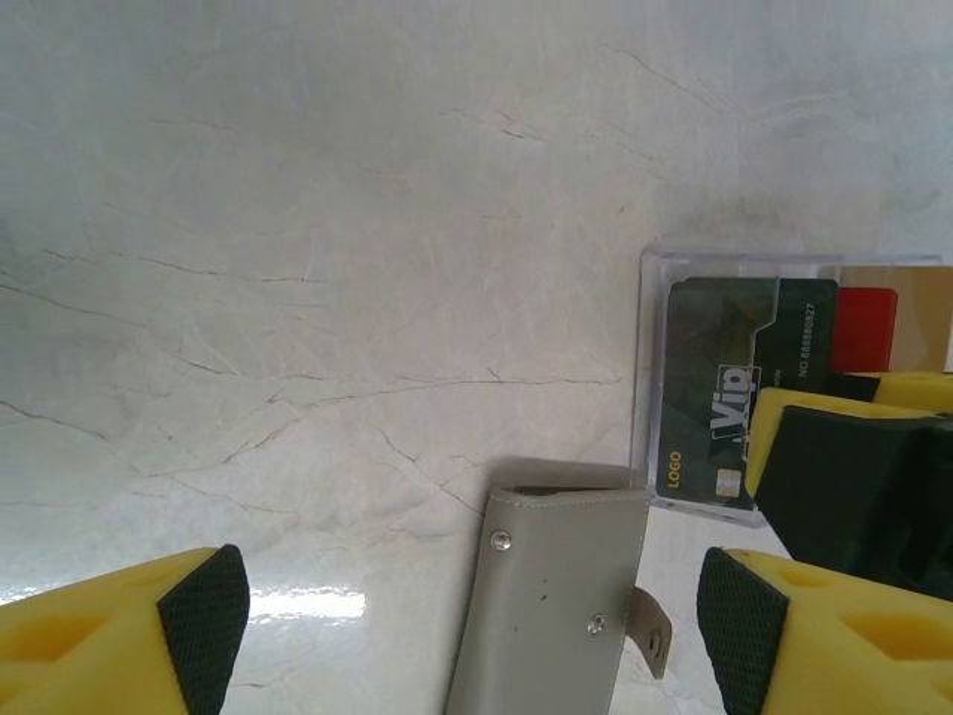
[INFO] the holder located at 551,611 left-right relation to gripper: right
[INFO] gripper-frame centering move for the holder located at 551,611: right by 0.03 meters; down by 0.10 meters
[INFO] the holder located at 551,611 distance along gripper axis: 0.08 meters
